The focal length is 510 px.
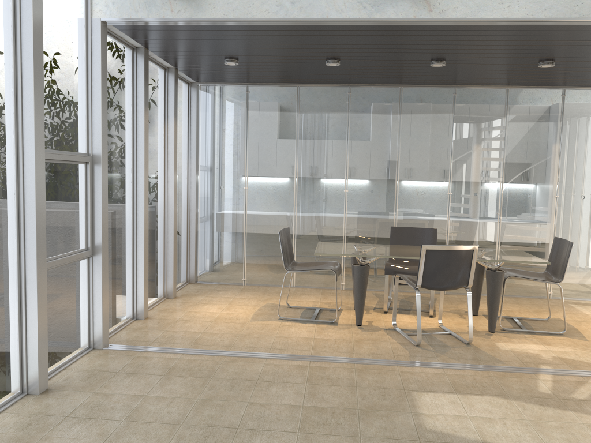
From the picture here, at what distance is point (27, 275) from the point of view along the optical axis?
332 cm

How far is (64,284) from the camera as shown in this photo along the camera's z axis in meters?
3.87

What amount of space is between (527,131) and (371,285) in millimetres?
2790

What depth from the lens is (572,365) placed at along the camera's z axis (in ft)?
13.8

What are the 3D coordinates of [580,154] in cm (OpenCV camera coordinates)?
(360, -84, 645)

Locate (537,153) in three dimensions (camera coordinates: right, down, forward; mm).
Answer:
(3063, -867, 6491)

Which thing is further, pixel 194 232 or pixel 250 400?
pixel 194 232

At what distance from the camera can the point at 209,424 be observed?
9.97ft

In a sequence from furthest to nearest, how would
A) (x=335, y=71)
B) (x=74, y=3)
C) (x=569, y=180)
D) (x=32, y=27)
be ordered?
(x=569, y=180) → (x=335, y=71) → (x=74, y=3) → (x=32, y=27)

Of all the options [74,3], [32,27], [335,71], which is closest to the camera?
[32,27]

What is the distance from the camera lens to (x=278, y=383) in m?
3.68

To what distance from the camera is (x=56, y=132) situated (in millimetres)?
3692

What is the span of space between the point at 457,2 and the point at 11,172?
333cm

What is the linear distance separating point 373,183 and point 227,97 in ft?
7.37

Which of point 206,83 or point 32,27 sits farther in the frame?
point 206,83

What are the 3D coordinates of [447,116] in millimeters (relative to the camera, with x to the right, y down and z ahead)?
(1942, -1345, 6535)

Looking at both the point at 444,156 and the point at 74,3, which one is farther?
the point at 444,156

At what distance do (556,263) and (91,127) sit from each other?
468cm

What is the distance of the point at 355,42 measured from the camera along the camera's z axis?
4566 mm

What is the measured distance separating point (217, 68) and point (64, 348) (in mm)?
3433

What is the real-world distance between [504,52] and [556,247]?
6.90ft

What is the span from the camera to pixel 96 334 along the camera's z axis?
4.29 m

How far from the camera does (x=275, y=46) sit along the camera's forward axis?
4.78 m
